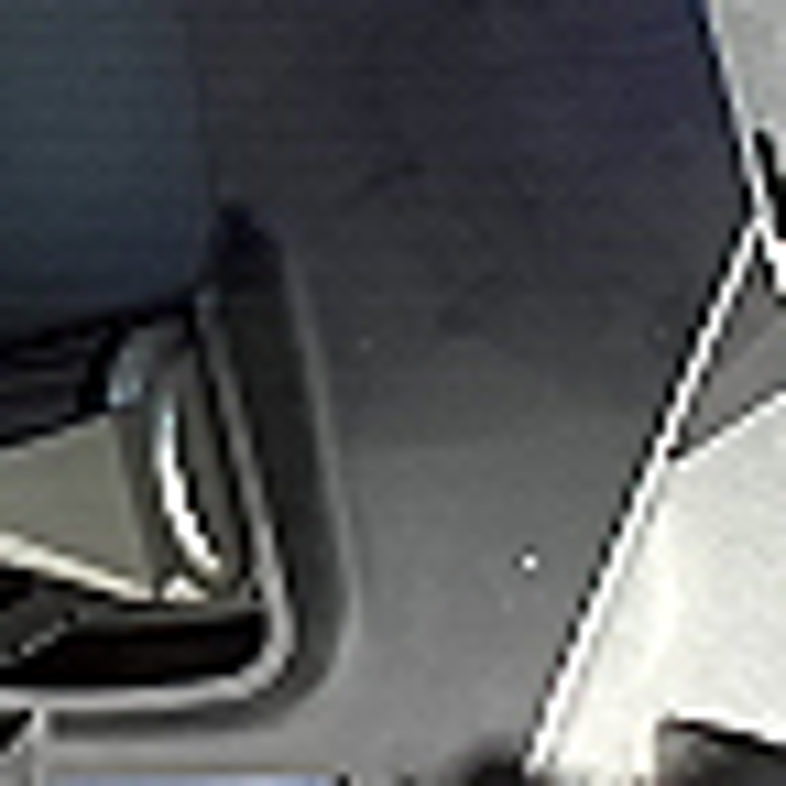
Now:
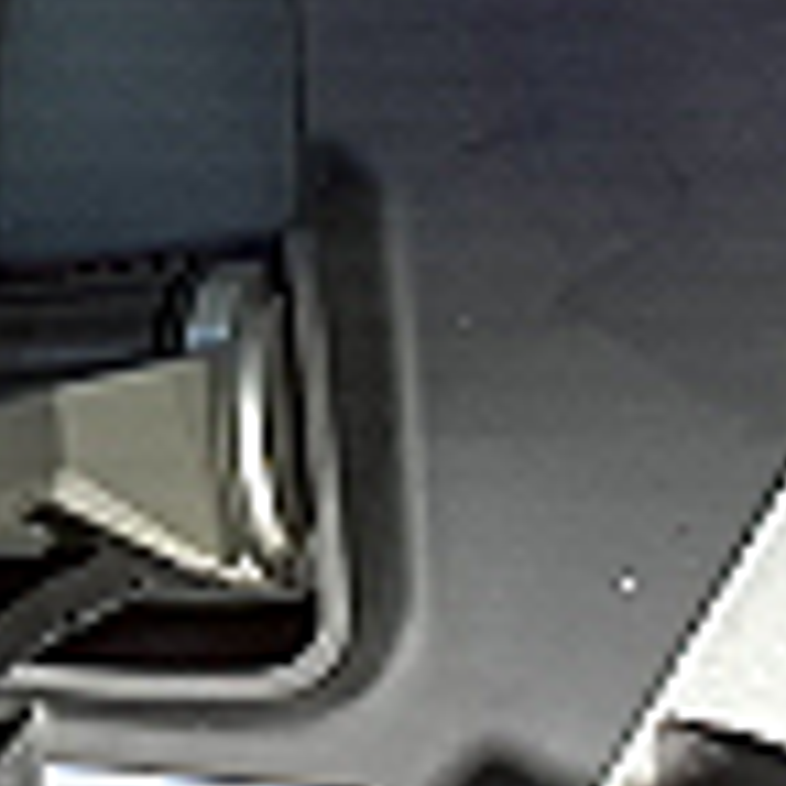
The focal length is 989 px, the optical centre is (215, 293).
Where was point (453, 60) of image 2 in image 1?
[328, 117]
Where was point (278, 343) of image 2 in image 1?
[195, 389]
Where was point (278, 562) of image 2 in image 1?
[217, 581]
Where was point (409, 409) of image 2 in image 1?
[323, 424]
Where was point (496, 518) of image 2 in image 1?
[406, 512]
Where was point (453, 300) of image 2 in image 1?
[349, 326]
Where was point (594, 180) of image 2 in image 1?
[457, 210]
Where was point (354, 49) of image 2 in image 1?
[246, 116]
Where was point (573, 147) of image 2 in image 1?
[436, 184]
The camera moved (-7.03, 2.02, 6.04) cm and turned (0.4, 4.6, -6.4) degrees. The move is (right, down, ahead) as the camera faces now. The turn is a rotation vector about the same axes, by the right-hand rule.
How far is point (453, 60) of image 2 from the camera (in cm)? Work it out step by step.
In image 1: (328, 117)
Lens distortion: small
Corrected for the turn = (328, 117) rotated by (-0.4, -4.6, 6.4) degrees = (267, 134)
Parallax in x = 267 - 453 = -186 px
Pixels from centre = 267 - 215 = 52 px
Depth = (focal length * move right - pixels from centre * move ahead) / parallax = (989 * (-7.03) - 52 * 6.04) / (-186) = (-6952.67 - 314.08) / (-186) = -7266.75 / (-186) = 39.1 cm
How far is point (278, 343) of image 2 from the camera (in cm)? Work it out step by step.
In image 1: (195, 389)
Lens distortion: small
Corrected for the turn = (195, 389) rotated by (-0.4, -4.6, 6.4) degrees = (104, 389)
Parallax in x = 104 - 278 = -174 px
Pixels from centre = 104 - 215 = -111 px
Depth = (focal length * move right - pixels from centre * move ahead) / parallax = (989 * (-7.03) - (-111) * 6.04) / (-174) = (-6952.67 - (-670.44)) / (-174) = -6282.23 / (-174) = 36.1 cm
